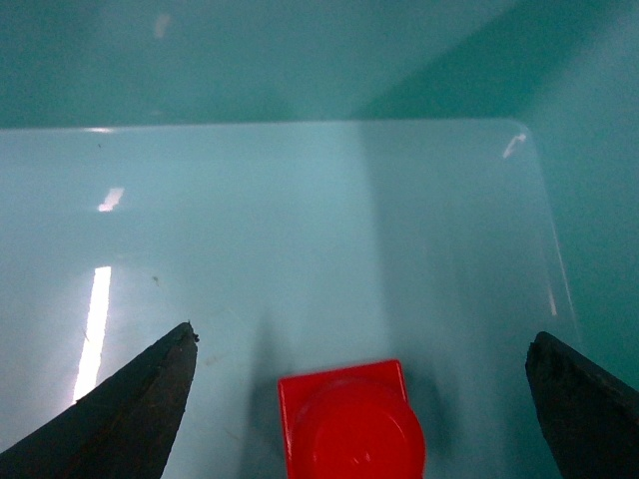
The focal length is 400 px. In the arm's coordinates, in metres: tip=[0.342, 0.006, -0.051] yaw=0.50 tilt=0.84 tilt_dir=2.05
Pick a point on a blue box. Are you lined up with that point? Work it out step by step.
Blue box: pixel (301, 221)
Where the gripper would land, going straight down: (350, 349)
Error right in the picture ~ -0.018 m
Error up in the picture ~ 0.045 m
Picture right, in the arm's axes = (cos(yaw), sin(yaw)) = (cos(0.50), sin(0.50)) = (0.878, 0.479)
Picture up, in the arm's axes = (-sin(yaw), cos(yaw)) = (-0.479, 0.878)
Move = error right * picture right + error up * picture up = -0.018 * (0.878, 0.479) + 0.045 * (-0.479, 0.878) = (-0.037, 0.031) m
Goal = tip + move = (0.342, 0.006) + (-0.037, 0.031) = (0.305, 0.037) m
Distance to move = sqrt((-0.037)**2 + 0.031**2) = 0.048 m
Lined up (within 0.02 m)? 0.048 >= 0.02, so no
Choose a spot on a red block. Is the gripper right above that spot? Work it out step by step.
Red block: pixel (349, 424)
Where the gripper would land, going straight down: (350, 349)
Error right in the picture ~ -0.002 m
Error up in the picture ~ -0.021 m
Picture right, in the arm's axes = (cos(yaw), sin(yaw)) = (cos(0.50), sin(0.50)) = (0.878, 0.479)
Picture up, in the arm's axes = (-sin(yaw), cos(yaw)) = (-0.479, 0.878)
Move = error right * picture right + error up * picture up = -0.002 * (0.878, 0.479) + (-0.021) * (-0.479, 0.878) = (0.008, -0.019) m
Goal = tip + move = (0.342, 0.006) + (0.008, -0.019) = (0.350, -0.013) m
Distance to move = sqrt(0.008**2 + (-0.019)**2) = 0.021 m
Lined up (within 0.02 m)? 0.021 >= 0.02, so no
